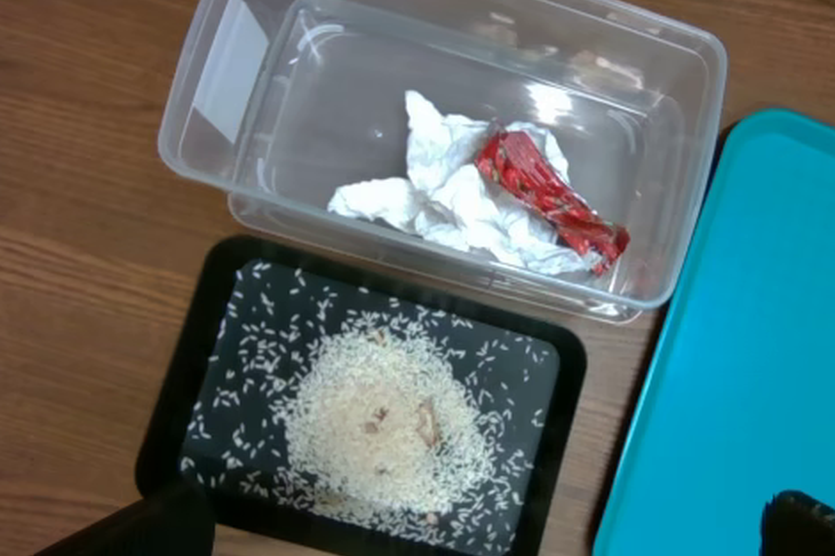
1. teleop here, will the black tray at (530, 379) fit between the pads at 30 cm open? (yes/no)
Yes
2. The black tray at (530, 379) length? In cm, please.
28.7
